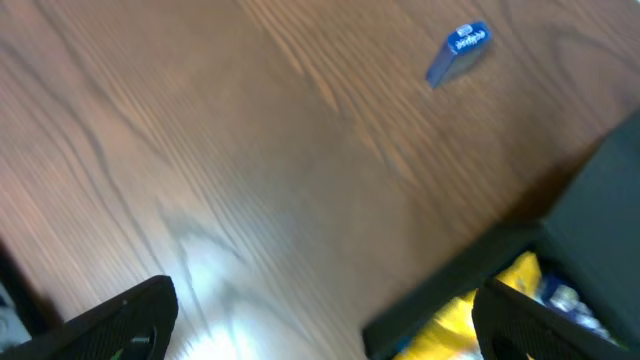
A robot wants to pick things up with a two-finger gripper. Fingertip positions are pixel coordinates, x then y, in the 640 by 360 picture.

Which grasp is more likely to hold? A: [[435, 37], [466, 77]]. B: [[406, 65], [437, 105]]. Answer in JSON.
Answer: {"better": "A", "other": "misses"}

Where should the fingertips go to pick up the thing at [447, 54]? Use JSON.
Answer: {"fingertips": [[420, 68], [497, 37]]}

